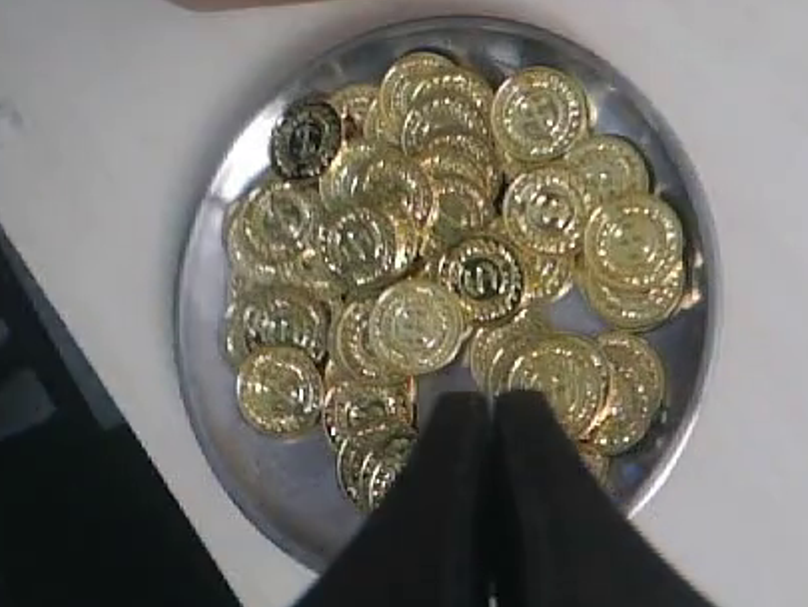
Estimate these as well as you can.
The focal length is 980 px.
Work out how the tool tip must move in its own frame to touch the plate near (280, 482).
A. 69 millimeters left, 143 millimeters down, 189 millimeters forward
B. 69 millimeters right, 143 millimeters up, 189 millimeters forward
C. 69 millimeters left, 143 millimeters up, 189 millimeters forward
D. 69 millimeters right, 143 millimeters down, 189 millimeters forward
A
